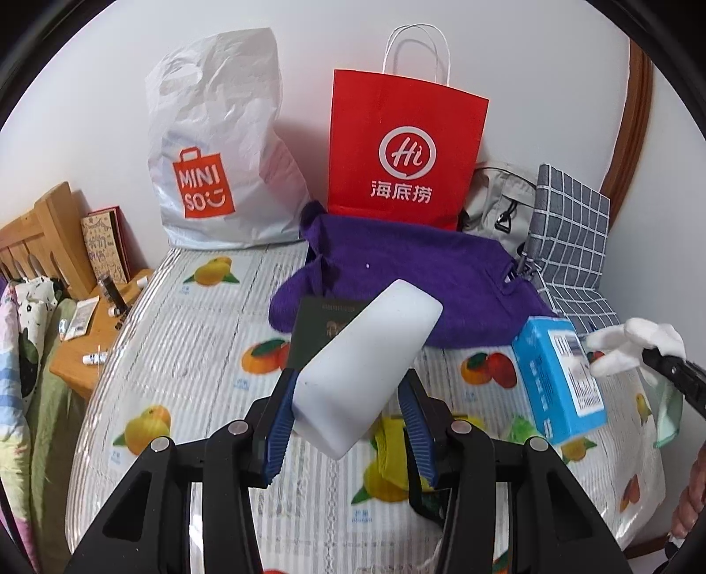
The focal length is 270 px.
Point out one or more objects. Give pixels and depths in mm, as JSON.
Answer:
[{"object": "white foam sponge block", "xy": [366, 367], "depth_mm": 100}, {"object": "purple towel", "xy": [415, 274], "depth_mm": 390}, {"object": "blue tissue pack", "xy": [561, 375], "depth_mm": 222}, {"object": "white Miniso bag", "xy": [221, 146], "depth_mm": 252}, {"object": "red paper bag", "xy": [406, 146], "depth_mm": 335}]

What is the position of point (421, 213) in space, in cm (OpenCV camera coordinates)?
(11.9, -15.4, 41.4)

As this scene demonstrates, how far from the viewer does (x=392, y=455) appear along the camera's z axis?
0.193m

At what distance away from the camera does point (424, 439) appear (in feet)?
0.243

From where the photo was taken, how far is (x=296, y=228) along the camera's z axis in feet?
1.321

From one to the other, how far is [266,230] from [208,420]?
0.269m

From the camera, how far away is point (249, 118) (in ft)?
0.797

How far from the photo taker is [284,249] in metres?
0.406

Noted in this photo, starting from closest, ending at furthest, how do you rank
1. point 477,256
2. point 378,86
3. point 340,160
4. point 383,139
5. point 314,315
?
point 314,315
point 378,86
point 383,139
point 340,160
point 477,256

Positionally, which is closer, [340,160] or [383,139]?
[383,139]

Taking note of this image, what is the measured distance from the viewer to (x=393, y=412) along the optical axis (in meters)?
0.249

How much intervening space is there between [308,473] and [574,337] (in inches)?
13.79

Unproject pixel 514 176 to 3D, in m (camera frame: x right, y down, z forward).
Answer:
(0.287, -0.224, 0.363)

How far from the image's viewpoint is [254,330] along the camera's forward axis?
0.302 m

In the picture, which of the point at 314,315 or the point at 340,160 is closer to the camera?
the point at 314,315

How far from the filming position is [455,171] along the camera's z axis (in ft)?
1.177

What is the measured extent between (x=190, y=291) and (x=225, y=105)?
248 millimetres

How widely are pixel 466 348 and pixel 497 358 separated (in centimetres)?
4.7
